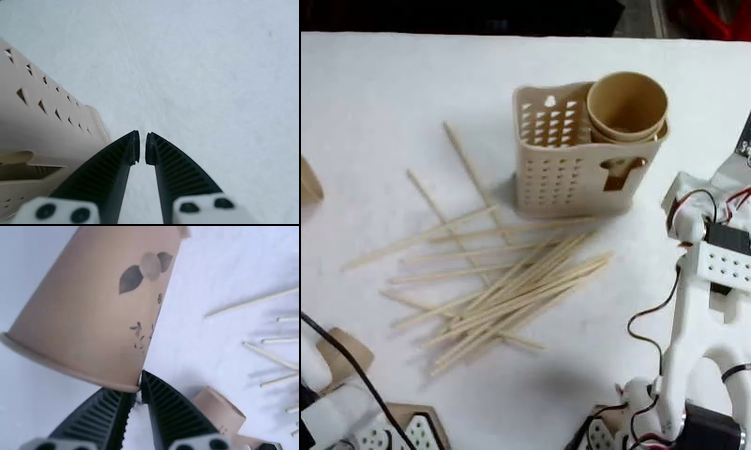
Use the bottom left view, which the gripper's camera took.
Along the viewing direction, how far away is the spot at (x=167, y=305)?
Answer: Around 24.4 cm.
how far away is the spot at (x=52, y=385) from the spot at (x=4, y=426)
Answer: Around 10.9 cm.
the depth at the spot at (x=4, y=426)?
Answer: Around 31.2 cm.
What distance separates the spot at (x=197, y=234) from the camera?
Answer: Around 22.4 cm.
Please compute the straight-line distance between the spot at (x=197, y=234) and the spot at (x=167, y=305).
Answer: Around 8.1 cm.
Pick the nearer of the spot at (x=251, y=336) and the spot at (x=52, y=385).
Answer: The spot at (x=251, y=336).
